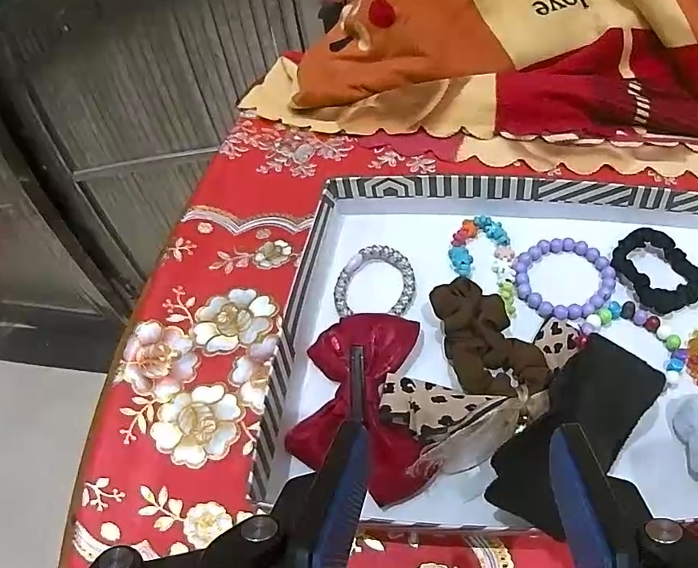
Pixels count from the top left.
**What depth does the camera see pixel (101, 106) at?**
Somewhere near 84.9 centimeters.

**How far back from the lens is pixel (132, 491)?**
I'd say 27.2 centimeters.

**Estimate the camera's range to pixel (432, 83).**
I'd estimate 43.6 centimeters.

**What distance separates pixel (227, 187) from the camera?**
Its depth is about 42.8 centimeters.

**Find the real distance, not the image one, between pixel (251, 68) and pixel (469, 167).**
~51.5 centimeters

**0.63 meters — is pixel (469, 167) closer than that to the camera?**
Yes

